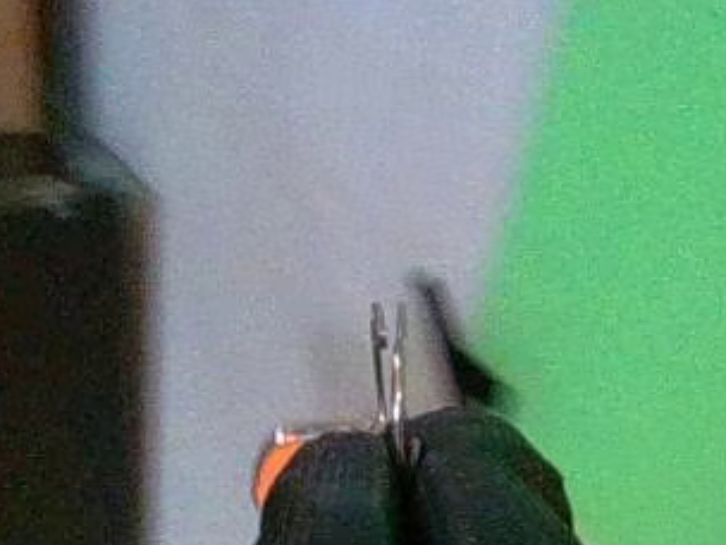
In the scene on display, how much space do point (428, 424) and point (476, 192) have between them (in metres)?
0.307

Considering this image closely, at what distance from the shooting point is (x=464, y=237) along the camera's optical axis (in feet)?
1.330

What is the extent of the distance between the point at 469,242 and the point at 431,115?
55 millimetres

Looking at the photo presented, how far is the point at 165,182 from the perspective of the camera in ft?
2.161

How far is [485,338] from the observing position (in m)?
0.405

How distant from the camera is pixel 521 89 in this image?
36.3 cm

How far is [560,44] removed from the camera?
34.4 centimetres

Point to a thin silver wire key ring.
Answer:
(388, 366)

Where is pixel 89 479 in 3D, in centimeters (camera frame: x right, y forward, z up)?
(-22.3, 76.5, -16.8)

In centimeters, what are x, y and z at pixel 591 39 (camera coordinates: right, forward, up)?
(7.5, 33.3, 7.6)

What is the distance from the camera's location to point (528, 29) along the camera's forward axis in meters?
0.354

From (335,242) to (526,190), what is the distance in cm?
14.3

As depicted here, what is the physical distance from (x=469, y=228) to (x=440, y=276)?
0.031 m

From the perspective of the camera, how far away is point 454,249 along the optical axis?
16.24 inches

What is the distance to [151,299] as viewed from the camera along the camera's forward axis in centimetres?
72.3
